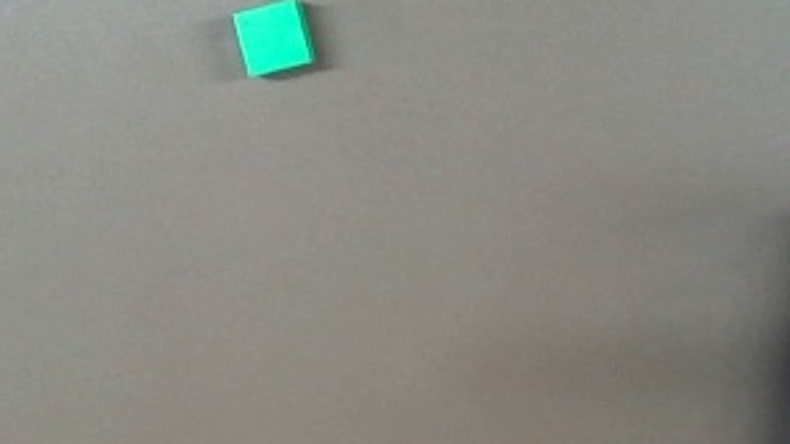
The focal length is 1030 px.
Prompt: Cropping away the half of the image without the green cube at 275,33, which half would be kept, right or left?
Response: left

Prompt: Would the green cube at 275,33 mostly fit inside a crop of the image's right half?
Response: no

